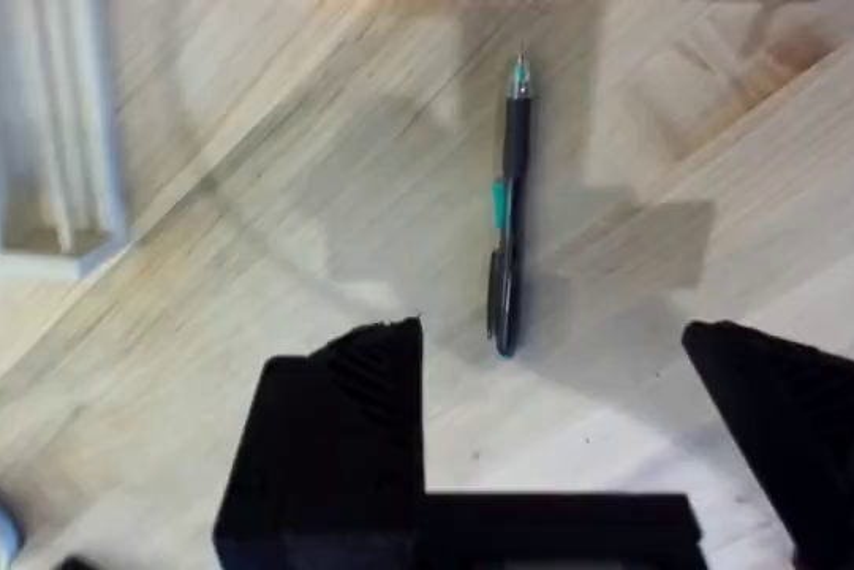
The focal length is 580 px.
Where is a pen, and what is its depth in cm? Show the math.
Location: (511, 184)
Edges: (501, 353), (517, 57)
Size in the image = √((517 - 501)² + (353 - 57)²) = 296 px
Real size ≈ 14.0 cm
Depth = focal length × real size / size in the image = 580 × 14.0 / 296 = 27.4 cm
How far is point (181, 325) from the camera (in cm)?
30.9
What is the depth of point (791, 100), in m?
0.251
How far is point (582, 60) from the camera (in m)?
0.249
